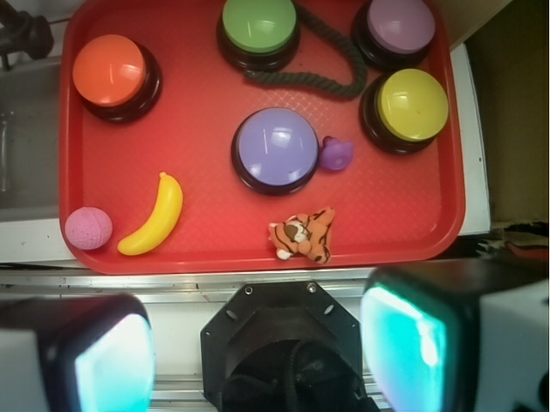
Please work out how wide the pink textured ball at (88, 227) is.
Maybe 41 mm.
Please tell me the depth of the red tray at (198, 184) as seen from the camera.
Approximately 288 mm.
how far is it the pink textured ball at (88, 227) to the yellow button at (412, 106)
They're about 326 mm apart.
